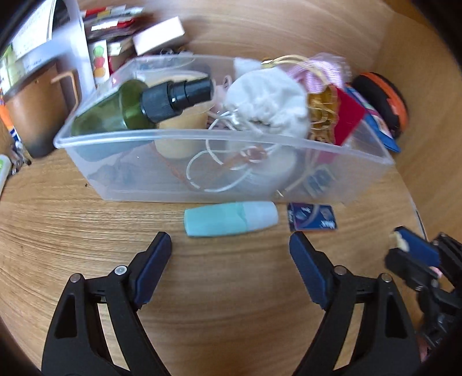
### Shove the small blue packet seen at 312,220 away from the teal tube seen at 231,219: does it go right or left in this picture?
right

### Looking at a see-through print of this image from behind, is the teal tube seen at 231,219 to the left or right of the small blue packet seen at 312,220?
right

